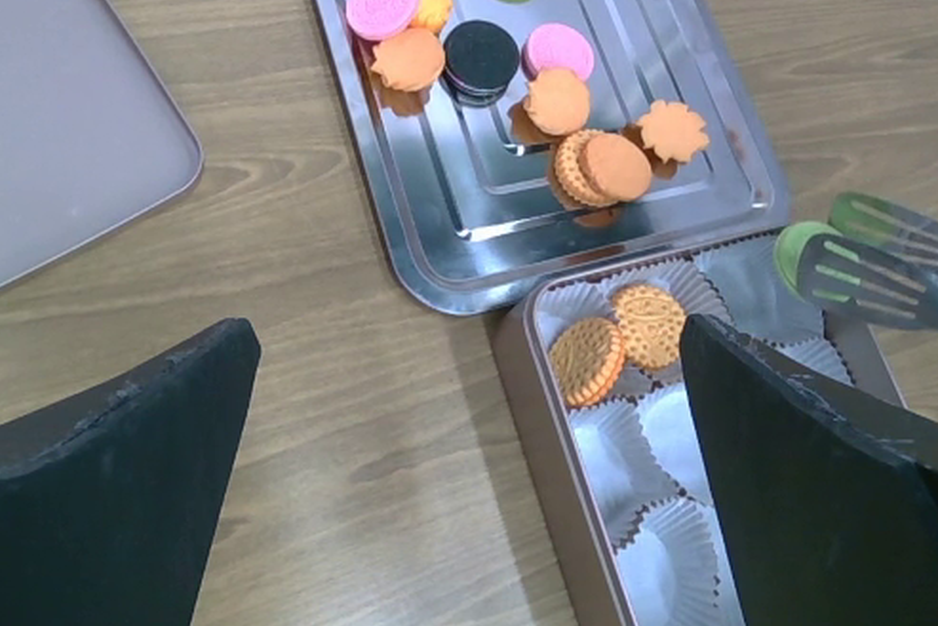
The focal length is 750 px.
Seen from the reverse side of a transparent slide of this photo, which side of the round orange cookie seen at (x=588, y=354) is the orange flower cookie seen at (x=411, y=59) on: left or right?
Right
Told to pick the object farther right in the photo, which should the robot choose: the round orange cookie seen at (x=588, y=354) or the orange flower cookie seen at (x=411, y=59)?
The round orange cookie
